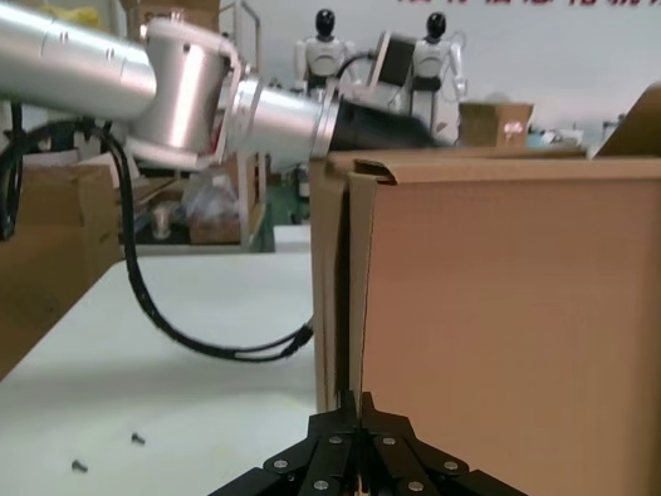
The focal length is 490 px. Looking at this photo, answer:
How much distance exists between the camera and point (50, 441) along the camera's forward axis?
41.4cm

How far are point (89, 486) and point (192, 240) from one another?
1553 mm

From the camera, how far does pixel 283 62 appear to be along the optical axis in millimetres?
3881

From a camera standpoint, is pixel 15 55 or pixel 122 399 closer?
pixel 15 55

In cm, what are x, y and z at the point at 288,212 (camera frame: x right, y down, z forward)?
(-28.2, -23.6, 328.3)

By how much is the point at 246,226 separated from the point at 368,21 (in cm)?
264.3

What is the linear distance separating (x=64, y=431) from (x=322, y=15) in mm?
3641

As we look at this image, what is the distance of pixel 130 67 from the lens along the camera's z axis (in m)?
0.394

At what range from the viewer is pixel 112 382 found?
0.499 meters

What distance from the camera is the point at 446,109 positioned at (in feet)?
12.392

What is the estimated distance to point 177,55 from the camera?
1.310ft

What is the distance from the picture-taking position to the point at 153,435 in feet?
1.391

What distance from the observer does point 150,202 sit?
208.4cm

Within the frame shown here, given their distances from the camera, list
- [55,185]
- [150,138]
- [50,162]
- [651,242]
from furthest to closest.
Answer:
[50,162]
[55,185]
[150,138]
[651,242]

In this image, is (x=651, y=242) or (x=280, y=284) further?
(x=280, y=284)

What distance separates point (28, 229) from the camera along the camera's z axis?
5.073 feet

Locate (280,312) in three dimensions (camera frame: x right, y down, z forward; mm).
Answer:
(-66, 84, 653)

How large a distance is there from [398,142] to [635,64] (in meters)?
4.454

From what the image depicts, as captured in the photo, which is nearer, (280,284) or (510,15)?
(280,284)

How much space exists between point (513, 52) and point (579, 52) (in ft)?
1.749

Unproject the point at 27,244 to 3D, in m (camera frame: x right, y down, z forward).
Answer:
(-0.981, -0.012, 1.562)

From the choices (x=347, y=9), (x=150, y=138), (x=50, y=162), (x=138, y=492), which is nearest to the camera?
(x=138, y=492)

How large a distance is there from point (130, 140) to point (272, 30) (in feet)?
12.304
